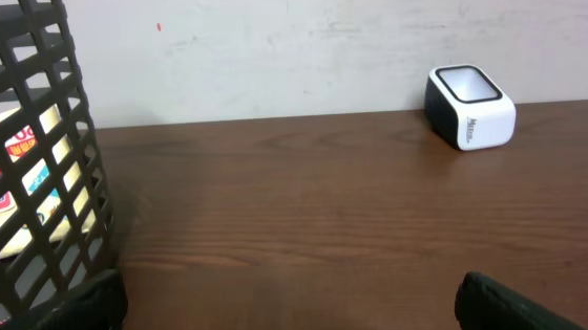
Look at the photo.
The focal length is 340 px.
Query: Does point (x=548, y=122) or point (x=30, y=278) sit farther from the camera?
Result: point (x=548, y=122)
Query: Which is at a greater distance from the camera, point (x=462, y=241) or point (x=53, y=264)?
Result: point (x=462, y=241)
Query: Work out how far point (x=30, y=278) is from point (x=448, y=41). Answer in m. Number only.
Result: 0.603
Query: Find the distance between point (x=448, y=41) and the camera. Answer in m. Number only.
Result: 0.553
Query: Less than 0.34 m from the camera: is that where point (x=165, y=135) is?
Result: no
